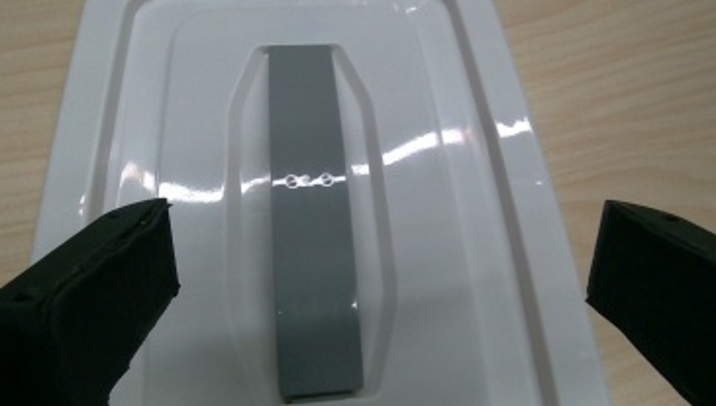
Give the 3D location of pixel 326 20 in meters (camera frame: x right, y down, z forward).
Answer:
(-0.013, -0.077, 0.177)

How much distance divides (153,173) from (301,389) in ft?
0.295

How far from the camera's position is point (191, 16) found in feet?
0.568

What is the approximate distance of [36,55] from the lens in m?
0.166

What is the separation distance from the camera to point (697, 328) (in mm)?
69

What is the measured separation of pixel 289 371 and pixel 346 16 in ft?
0.460

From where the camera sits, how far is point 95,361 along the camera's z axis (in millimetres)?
63

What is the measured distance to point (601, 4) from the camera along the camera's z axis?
20.5cm

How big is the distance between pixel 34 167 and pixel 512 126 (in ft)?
0.588

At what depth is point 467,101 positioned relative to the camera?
17.1 cm

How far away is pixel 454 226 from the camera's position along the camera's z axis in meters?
0.154

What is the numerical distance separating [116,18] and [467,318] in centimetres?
17.7

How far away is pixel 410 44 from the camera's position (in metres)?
0.178

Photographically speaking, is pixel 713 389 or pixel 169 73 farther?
pixel 169 73

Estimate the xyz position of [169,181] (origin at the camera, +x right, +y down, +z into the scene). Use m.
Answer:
(-0.067, -0.008, 0.150)

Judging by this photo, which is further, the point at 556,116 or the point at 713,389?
the point at 556,116

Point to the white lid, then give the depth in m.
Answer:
(320,153), 0.145 m
